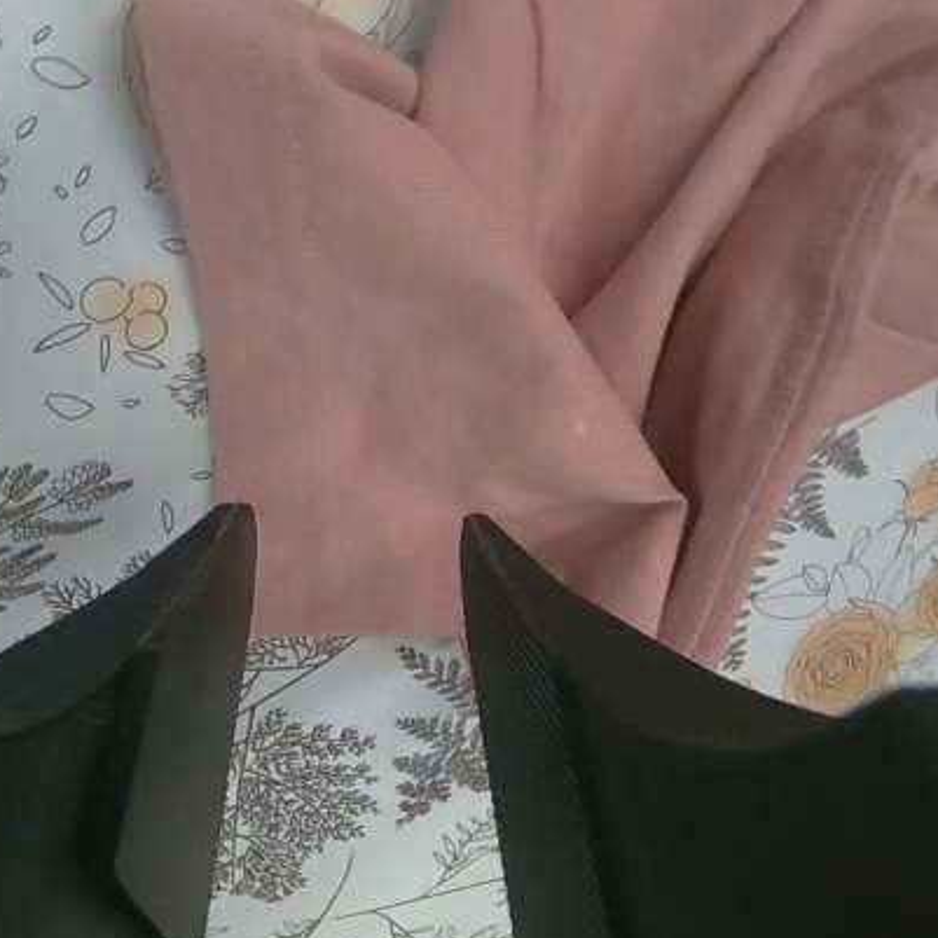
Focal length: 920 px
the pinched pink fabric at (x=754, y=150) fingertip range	11.2 centimetres
